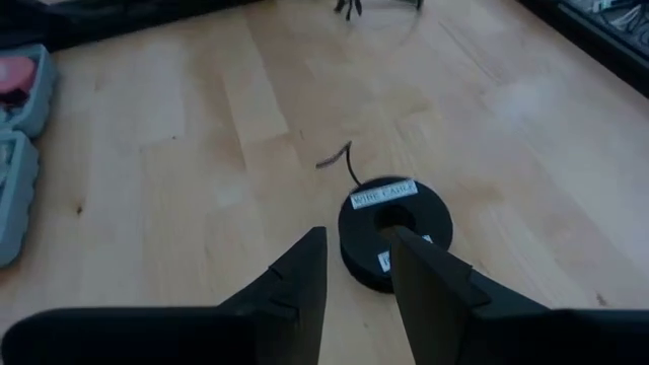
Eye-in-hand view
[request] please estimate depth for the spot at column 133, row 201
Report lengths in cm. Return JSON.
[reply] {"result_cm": 25.9}
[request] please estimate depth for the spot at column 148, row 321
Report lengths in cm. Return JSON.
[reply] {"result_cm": 3.5}
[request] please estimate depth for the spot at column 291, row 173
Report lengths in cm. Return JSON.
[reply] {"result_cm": 26.8}
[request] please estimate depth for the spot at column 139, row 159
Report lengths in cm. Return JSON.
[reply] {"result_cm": 28.2}
